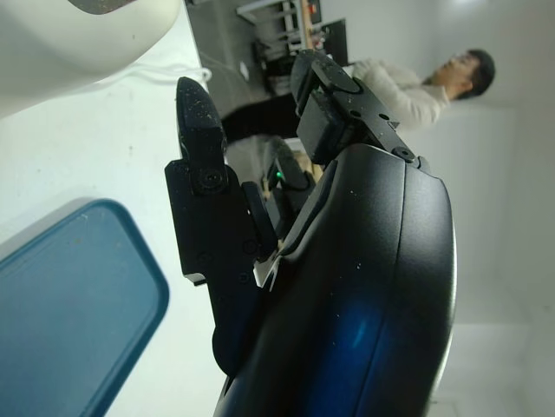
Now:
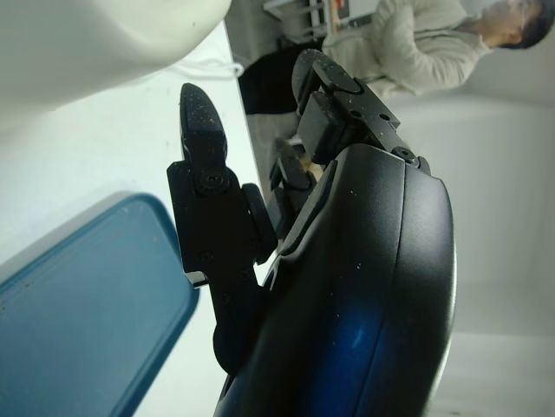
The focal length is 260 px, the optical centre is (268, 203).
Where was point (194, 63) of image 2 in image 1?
[159, 68]
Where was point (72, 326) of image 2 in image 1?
[31, 335]
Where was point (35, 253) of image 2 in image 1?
out of view
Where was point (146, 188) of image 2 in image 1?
[108, 194]
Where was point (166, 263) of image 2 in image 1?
[132, 269]
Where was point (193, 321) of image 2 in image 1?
[162, 326]
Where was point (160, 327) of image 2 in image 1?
[127, 334]
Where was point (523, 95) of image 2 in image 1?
[484, 97]
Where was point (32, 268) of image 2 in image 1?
out of view
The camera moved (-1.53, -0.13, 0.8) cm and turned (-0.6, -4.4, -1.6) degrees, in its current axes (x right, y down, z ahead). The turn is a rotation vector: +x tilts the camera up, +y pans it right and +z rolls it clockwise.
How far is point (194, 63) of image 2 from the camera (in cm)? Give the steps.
Same point in image 1: (159, 68)
Lens distortion: small
With the camera's turn undone = (159, 68) rotated by (0.6, 4.4, 1.6) degrees = (185, 66)
Disparity in x = 185 - 194 = -9 px, too small to triangulate
Depth ≈ 35.2 cm
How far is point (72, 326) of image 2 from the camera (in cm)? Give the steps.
Same point in image 1: (31, 335)
Lens distortion: too large to triangulate
Depth ≈ 18.7 cm
